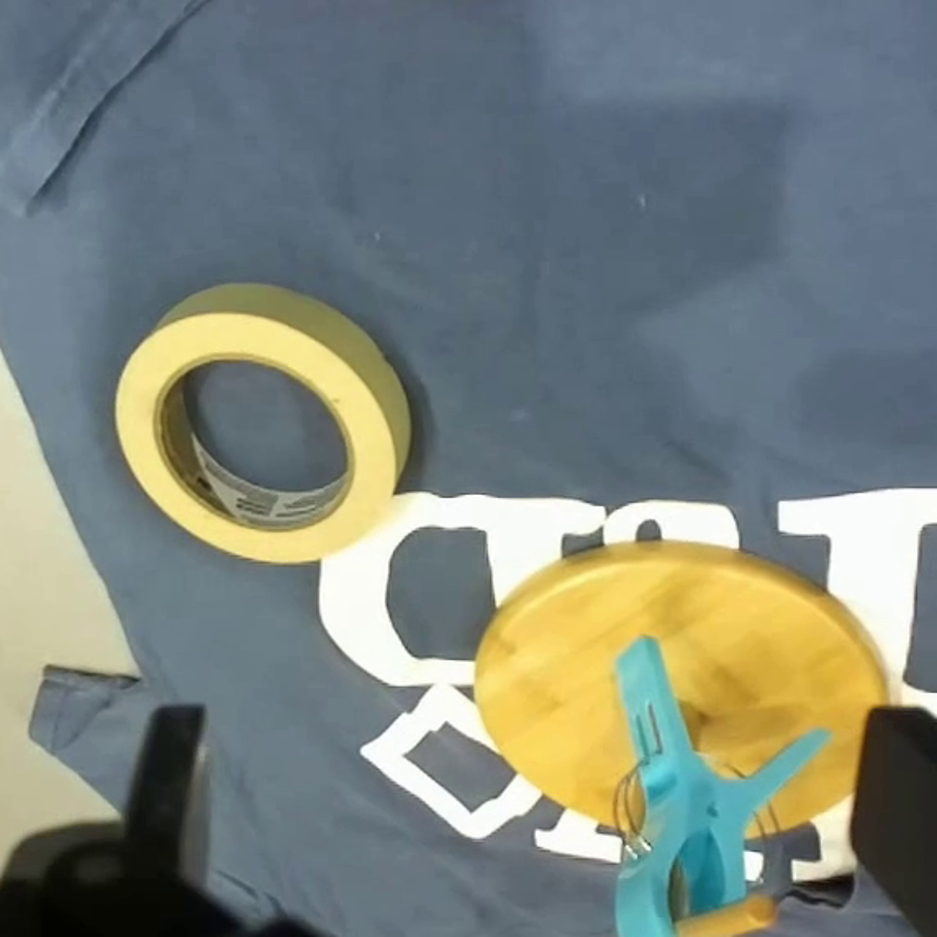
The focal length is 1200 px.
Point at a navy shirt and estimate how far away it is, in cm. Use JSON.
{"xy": [837, 284], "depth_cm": 37.8}
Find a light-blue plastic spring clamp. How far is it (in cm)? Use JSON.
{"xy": [700, 805], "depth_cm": 43.5}
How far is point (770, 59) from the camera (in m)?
0.343
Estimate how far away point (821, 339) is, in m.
0.392
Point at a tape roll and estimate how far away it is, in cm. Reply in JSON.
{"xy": [248, 321], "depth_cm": 42.9}
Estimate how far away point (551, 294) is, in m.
0.410
